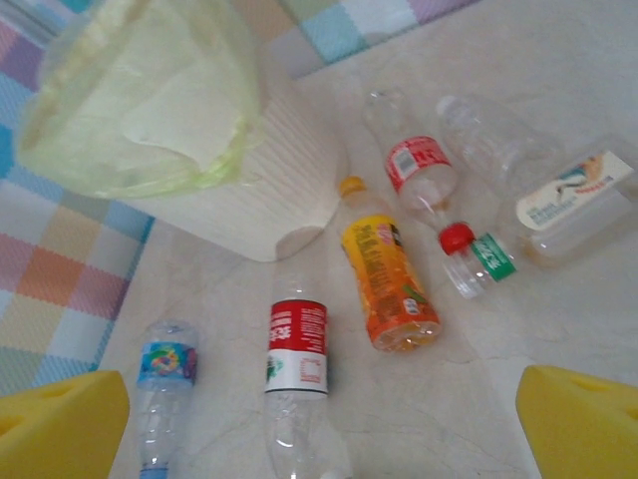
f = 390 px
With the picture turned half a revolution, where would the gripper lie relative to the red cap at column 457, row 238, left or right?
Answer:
right
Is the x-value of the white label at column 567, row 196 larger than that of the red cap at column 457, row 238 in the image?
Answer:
yes
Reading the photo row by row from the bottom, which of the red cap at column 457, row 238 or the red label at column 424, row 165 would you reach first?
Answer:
the red cap
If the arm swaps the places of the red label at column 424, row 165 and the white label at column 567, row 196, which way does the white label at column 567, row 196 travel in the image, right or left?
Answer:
left
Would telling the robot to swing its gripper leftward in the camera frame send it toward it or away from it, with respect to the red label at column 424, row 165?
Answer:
away from it
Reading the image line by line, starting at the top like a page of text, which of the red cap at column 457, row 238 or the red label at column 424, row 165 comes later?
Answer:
the red cap
